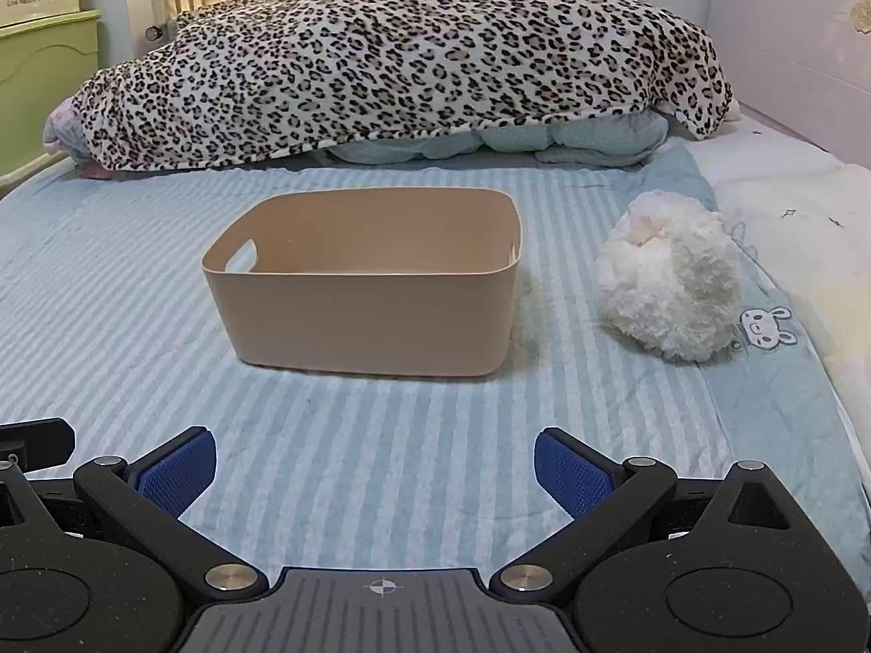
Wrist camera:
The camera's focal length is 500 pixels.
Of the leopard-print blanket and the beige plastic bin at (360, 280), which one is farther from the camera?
the leopard-print blanket
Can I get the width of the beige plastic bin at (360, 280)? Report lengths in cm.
26.4 cm
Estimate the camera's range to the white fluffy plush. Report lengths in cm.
42.0 cm
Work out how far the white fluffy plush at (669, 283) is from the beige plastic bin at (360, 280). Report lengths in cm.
29.2 cm
